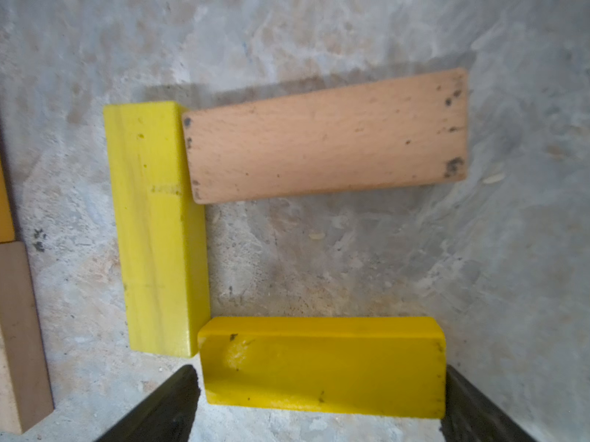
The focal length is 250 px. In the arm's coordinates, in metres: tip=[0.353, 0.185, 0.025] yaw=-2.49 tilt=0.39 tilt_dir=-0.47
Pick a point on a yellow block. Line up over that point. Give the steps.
Yellow block: pixel (364, 365)
Where the gripper would land: (314, 376)
Gap right in the picture ≈ 0.019 m
Gap up in the picture ≈ 0.010 m
Picture right, in the arm's axes = (cos(yaw), sin(yaw)) = (cos(-2.49), sin(-2.49)) = (-0.795, -0.606)
Picture up, in the arm's axes = (-sin(yaw), cos(yaw)) = (0.606, -0.795)
Move = gap right × picture right + gap up × picture up = 0.019 × (-0.795, -0.606) + 0.010 × (0.606, -0.795) = (-0.009, -0.019) m
Target = tip + move = (0.353, 0.185) + (-0.009, -0.019) = (0.344, 0.166) m
Distance to move = √((-0.009)² + (-0.019)²) = 0.021 m
Lined up already (within 0.02 m)? 0.021 ≥ 0.02, so no
